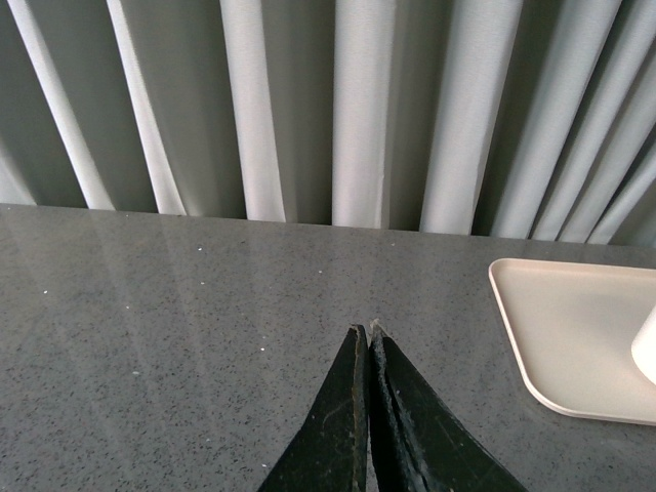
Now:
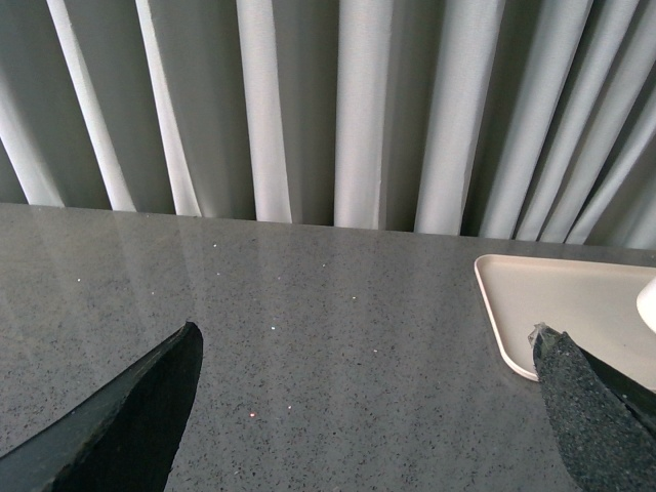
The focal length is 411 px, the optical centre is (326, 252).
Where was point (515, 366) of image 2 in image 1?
[539, 395]
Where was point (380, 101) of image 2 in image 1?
[383, 87]
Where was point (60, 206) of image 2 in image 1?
[32, 204]
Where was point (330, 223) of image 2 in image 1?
[328, 222]
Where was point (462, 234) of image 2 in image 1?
[474, 233]
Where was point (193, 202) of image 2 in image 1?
[176, 199]
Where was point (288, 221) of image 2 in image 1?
[281, 220]
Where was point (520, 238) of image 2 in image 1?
[537, 237]
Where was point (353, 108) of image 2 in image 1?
[352, 94]
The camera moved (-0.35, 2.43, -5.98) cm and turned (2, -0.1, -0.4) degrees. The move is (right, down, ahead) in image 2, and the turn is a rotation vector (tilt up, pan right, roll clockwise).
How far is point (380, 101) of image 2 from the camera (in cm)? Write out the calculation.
Same point in image 1: (383, 87)
Lens distortion: small
With the camera's turn undone = (383, 87) rotated by (-2, 0.1, 0.4) degrees = (384, 104)
Parallax in x = 384 - 380 = 4 px, too small to triangulate
Estimated depth ~ 53.7 cm
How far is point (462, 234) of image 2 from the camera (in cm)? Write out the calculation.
Same point in image 1: (474, 233)
Lens distortion: small
With the camera's turn undone = (474, 233) rotated by (-2, 0.1, 0.4) degrees = (475, 248)
Parallax in y = 248 - 234 = 14 px
Pixels from centre = 248 - 252 = -4 px
Depth = (focal length * move down - pixels from centre * move ahead) / parallax = (411 * 2.43 - (-4) * (-5.98)) / 14 = (998.73 - 23.92) / 14 = 974.81 / 14 = 69.6 cm
